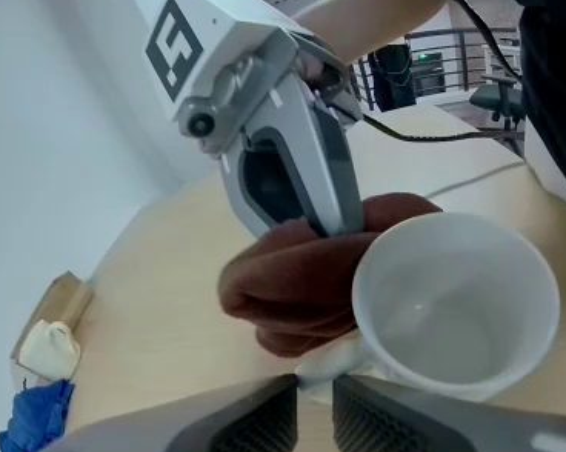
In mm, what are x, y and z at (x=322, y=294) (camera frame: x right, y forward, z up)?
(17, 95, -29)

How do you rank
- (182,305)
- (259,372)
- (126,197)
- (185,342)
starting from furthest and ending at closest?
(126,197) > (182,305) > (185,342) > (259,372)

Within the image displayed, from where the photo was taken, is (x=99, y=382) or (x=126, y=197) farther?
(x=126, y=197)

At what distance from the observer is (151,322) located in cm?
30.1

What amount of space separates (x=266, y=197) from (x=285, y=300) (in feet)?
0.264

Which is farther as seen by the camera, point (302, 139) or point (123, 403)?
point (123, 403)

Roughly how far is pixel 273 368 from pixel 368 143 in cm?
41.2

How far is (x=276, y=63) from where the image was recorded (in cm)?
11.4

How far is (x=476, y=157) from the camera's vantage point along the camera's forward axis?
0.873ft

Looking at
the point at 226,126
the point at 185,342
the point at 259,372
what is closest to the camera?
the point at 226,126

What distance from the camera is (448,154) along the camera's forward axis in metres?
0.298

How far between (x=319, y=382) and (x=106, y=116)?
1.048 m

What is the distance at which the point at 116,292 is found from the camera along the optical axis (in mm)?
421

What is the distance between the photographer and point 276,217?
0.478ft

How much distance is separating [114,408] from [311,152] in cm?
36.3

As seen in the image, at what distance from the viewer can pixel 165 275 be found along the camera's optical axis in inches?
14.82

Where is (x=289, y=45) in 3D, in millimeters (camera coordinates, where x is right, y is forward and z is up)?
(2, 106, 94)

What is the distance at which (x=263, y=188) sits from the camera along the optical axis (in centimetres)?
15.9

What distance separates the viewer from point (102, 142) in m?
0.702

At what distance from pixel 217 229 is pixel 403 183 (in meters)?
0.312

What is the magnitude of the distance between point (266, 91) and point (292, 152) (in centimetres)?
4.0

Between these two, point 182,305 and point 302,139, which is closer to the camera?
point 302,139

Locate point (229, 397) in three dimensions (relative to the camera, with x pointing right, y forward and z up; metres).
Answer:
(-0.022, 0.075, -0.066)
